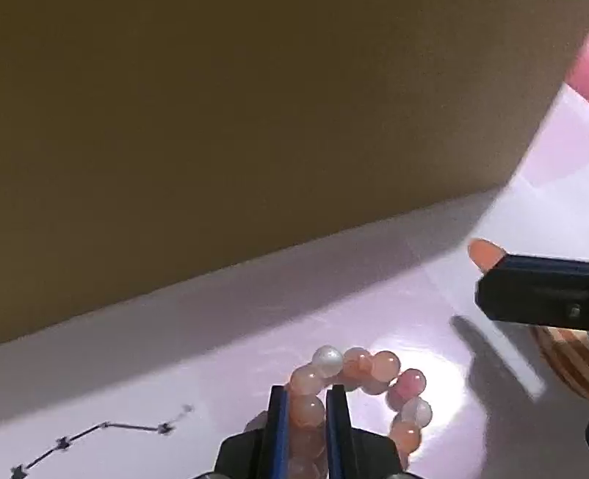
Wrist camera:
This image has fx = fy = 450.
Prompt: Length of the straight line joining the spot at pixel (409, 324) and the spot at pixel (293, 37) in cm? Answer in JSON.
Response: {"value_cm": 10.6}

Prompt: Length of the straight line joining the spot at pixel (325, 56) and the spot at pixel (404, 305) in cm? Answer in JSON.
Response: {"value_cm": 9.5}

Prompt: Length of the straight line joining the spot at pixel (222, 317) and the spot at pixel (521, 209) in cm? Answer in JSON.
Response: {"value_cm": 16.1}

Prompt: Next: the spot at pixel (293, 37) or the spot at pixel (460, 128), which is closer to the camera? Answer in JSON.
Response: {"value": "spot at pixel (293, 37)"}

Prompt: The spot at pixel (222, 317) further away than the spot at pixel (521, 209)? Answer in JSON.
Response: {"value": false}

